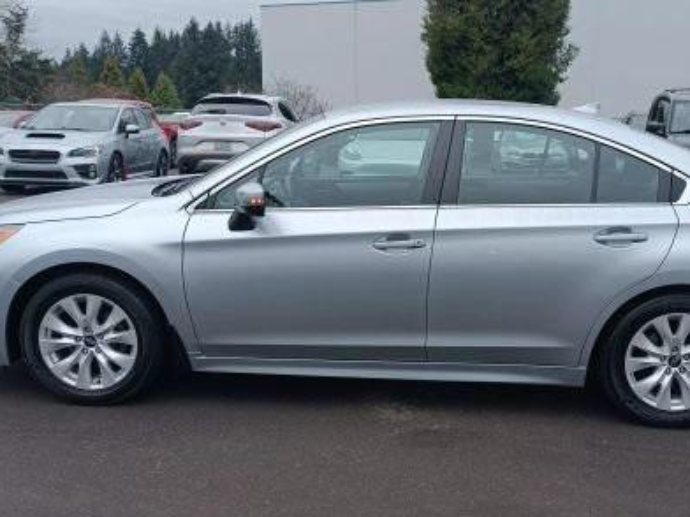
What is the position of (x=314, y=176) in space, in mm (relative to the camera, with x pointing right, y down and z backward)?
(-163, -436, -5340)

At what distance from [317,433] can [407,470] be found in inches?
25.6

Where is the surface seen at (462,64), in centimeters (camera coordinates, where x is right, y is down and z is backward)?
(224, -371, -1903)

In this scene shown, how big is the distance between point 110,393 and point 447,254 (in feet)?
6.42

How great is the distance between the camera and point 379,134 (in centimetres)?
532

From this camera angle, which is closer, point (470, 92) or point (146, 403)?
point (146, 403)

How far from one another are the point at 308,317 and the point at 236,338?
1.35 feet

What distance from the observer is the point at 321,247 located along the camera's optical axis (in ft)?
16.9

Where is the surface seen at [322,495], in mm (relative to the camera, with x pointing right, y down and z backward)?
(-95, 1030, -4318)

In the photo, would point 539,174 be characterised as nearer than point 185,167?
Yes

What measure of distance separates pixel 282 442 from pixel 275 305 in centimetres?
73

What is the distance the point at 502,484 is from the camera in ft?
14.5

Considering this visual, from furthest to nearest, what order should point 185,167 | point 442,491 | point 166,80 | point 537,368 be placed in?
1. point 166,80
2. point 185,167
3. point 537,368
4. point 442,491

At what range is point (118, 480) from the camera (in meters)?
4.45

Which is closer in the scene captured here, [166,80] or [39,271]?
[39,271]

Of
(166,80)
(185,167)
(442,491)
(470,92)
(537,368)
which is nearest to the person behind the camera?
(442,491)

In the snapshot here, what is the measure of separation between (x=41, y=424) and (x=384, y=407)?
5.93 feet

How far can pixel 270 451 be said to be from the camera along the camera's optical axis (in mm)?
4825

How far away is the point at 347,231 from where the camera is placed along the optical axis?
5.15 meters

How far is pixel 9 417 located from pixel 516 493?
2679 mm

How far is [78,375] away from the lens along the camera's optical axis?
5403 millimetres

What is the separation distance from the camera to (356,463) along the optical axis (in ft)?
15.3

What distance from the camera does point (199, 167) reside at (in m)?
15.8
